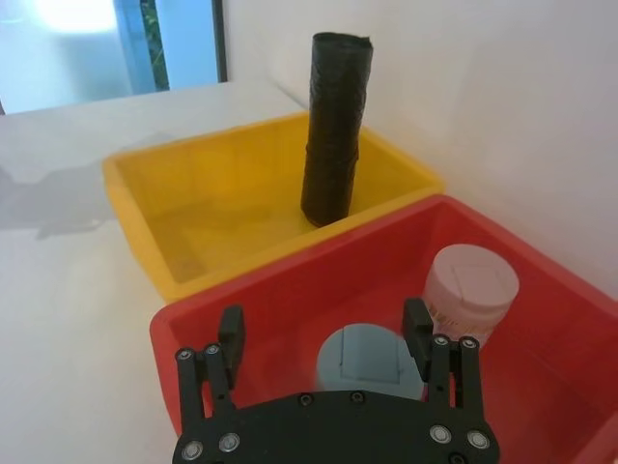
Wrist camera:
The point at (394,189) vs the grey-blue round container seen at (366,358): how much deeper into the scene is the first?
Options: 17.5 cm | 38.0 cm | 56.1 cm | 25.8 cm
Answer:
17.5 cm
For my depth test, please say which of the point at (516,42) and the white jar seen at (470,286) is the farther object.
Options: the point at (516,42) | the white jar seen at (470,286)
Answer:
the point at (516,42)
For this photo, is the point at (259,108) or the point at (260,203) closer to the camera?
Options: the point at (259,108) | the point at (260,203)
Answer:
the point at (260,203)
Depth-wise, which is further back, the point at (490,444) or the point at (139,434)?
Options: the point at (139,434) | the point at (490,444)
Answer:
the point at (139,434)
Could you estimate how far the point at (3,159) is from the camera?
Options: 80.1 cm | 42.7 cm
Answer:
42.7 cm
